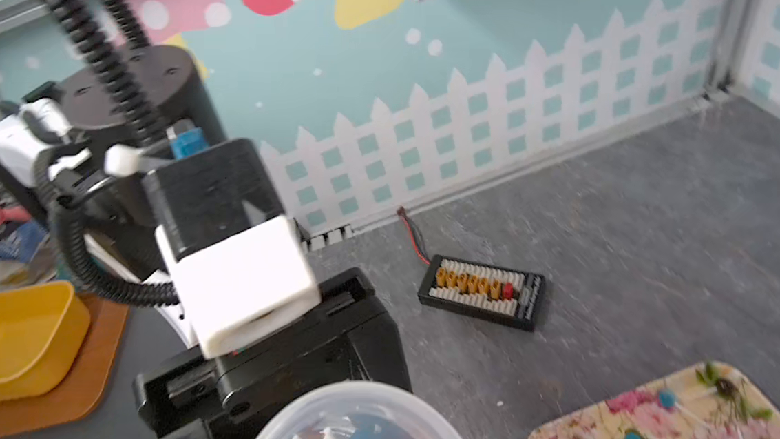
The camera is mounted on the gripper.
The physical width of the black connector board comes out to 6 cm.
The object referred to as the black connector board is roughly 13 cm long.
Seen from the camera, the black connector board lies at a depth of 52 cm.
